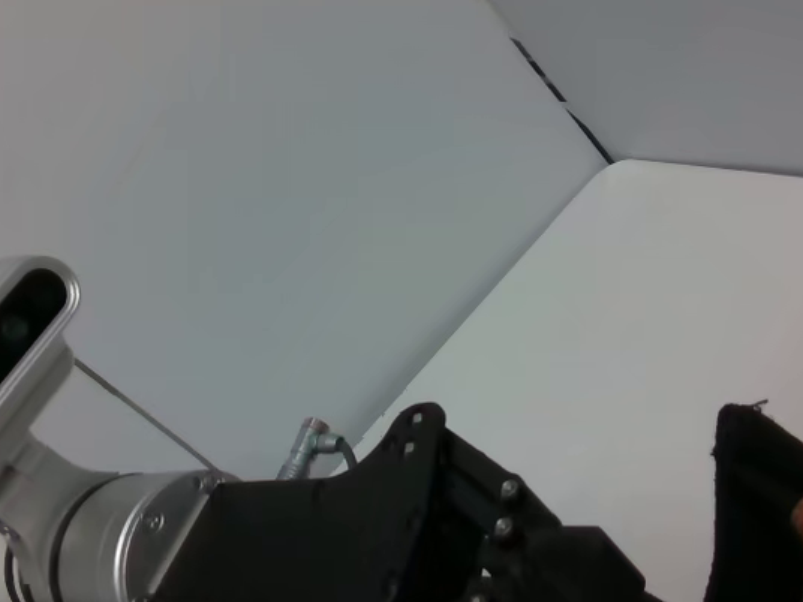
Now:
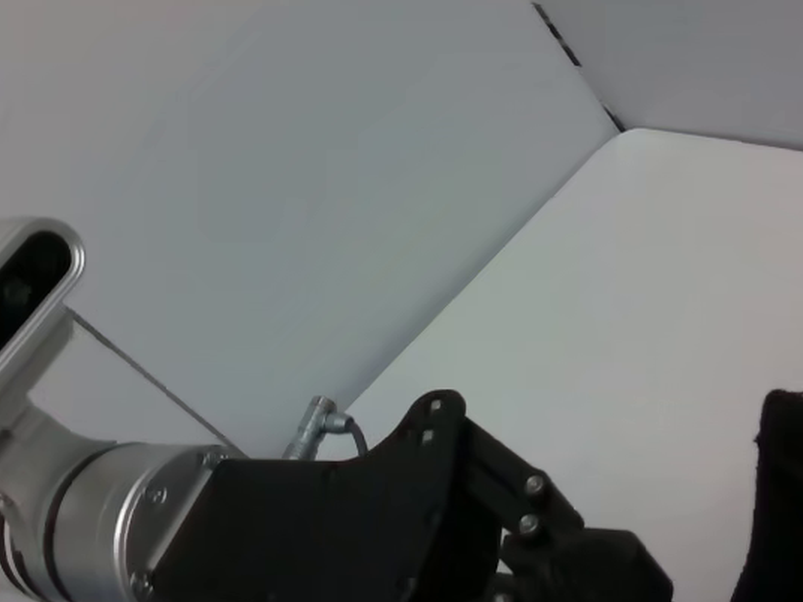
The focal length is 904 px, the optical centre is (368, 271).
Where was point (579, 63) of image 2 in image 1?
[563, 99]
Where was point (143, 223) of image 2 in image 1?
[140, 265]
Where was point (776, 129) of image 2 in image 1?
[757, 154]
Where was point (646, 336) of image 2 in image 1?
[636, 359]
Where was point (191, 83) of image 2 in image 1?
[184, 127]
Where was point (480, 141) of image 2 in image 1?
[469, 176]
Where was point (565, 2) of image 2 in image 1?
[547, 39]
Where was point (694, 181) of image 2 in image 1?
[679, 208]
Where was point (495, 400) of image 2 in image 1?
[491, 429]
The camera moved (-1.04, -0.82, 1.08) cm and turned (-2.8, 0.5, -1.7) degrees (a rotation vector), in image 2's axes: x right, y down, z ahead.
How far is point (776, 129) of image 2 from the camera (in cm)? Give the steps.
Match in image 1: (757, 154)
Lens distortion: small
Without the rotation = (757, 154) rotated by (2.8, -0.5, 1.7) degrees = (754, 121)
Disparity in x = 754 - 776 = -22 px
Pixels from centre = 754 - 368 = 386 px
Depth = (focal length * move right - pixels from centre * move ahead) / disparity = (904 * (-1.04) - 386 * 1.08) / (-22) = (-940.16 - 416.88) / (-22) = -1357.04 / (-22) = 61.7 cm
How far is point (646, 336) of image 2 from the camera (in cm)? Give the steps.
Match in image 1: (636, 359)
Lens distortion: small
Without the rotation = (636, 359) rotated by (2.8, -0.5, 1.7) degrees = (624, 322)
Disparity in x = 624 - 646 = -22 px
Pixels from centre = 624 - 368 = 256 px
Depth = (focal length * move right - pixels from centre * move ahead) / disparity = (904 * (-1.04) - 256 * 1.08) / (-22) = (-940.16 - 276.48) / (-22) = -1216.64 / (-22) = 55.3 cm
